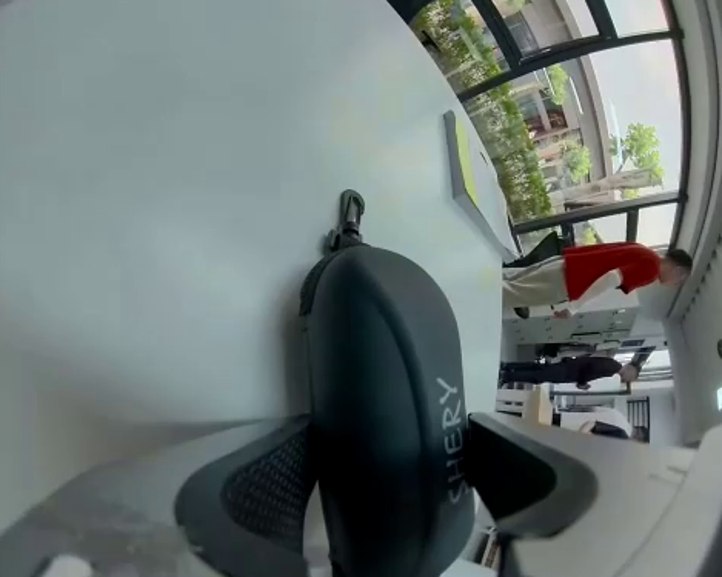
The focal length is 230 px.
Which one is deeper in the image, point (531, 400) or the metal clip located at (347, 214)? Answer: point (531, 400)
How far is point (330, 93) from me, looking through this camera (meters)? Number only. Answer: 0.156
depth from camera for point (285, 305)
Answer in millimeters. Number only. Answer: 116
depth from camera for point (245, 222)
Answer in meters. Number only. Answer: 0.107
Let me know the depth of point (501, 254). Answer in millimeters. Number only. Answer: 400
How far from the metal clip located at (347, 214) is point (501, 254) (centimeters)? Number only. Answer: 37.7
